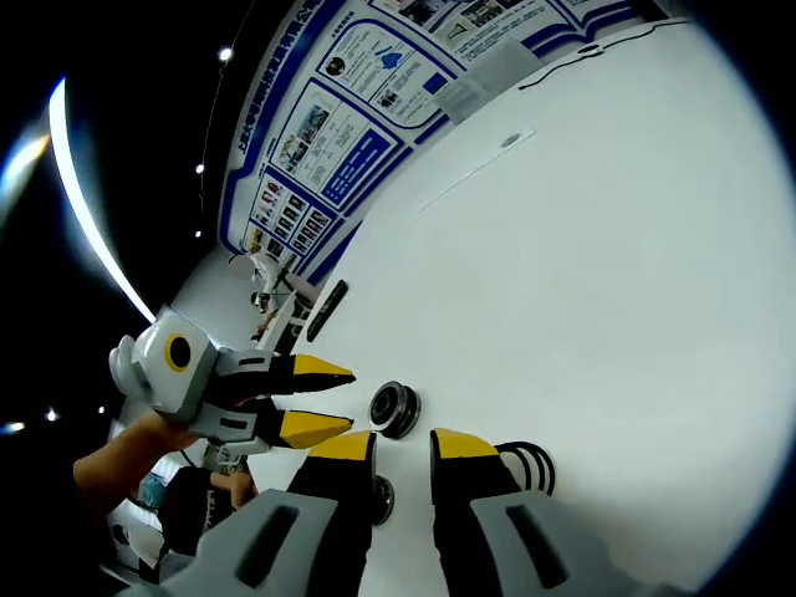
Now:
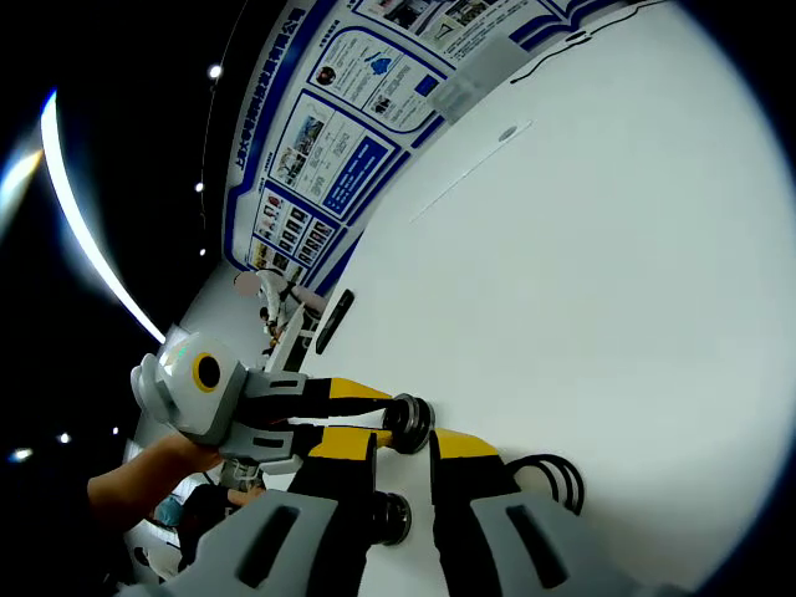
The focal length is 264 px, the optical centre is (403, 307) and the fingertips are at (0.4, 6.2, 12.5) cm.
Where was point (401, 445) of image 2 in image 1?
[387, 430]
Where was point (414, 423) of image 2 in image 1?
[401, 409]
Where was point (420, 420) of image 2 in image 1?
[407, 407]
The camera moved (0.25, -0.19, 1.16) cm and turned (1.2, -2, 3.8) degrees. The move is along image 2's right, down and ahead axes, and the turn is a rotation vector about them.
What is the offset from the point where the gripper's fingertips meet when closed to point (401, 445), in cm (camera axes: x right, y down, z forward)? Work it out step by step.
Match in image 1: (387, 430)
Lens distortion: small
With the camera's turn undone = (387, 430) rotated by (-1.2, 2, -3.8) degrees = (405, 437)
Shift in y = 437 − 445 = -8 px, too small to triangulate
Depth ≈ 16.5 cm
Right of the camera ≈ -0.2 cm
Down from the camera ≈ 9.6 cm
From the fingertips = (right, down, depth) − fingertips = (-0.2, 9.6, 16.5) − (0.4, 6.2, 12.5) = (-0.6, 3.4, 4.0) cm
Between the fingers? no
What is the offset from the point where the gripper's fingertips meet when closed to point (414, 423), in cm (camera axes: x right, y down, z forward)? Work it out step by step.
Match in image 1: (401, 409)
Lens distortion: small
With the camera's turn undone = (401, 409) rotated by (-1.2, 2, -3.8) degrees = (417, 415)
Shift in y = 415 − 423 = -8 px, too small to triangulate
Depth ≈ 16.1 cm
Right of the camera ≈ 0.8 cm
Down from the camera ≈ 7.6 cm
From the fingertips = (right, down, depth) − fingertips = (0.8, 7.6, 16.1) − (0.4, 6.2, 12.5) = (0.4, 1.4, 3.6) cm
Between the fingers? no
